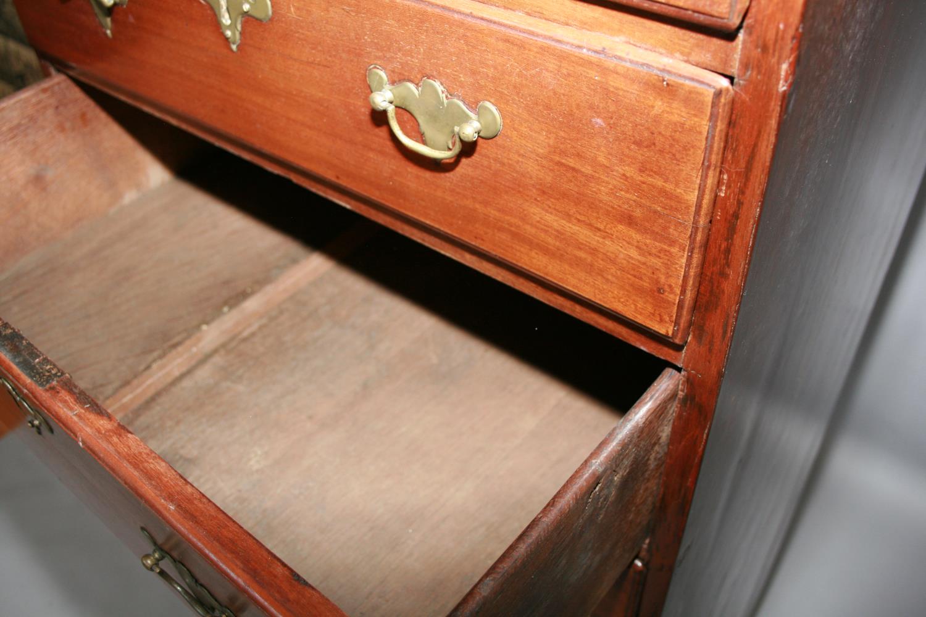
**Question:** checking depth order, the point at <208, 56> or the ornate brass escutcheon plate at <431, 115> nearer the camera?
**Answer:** the ornate brass escutcheon plate at <431, 115>

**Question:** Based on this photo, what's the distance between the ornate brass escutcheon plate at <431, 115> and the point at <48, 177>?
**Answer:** 56.0 centimeters

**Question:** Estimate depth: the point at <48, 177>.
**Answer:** 126.5 centimeters

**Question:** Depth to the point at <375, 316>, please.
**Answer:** 127.1 centimeters

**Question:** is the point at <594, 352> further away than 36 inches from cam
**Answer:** yep

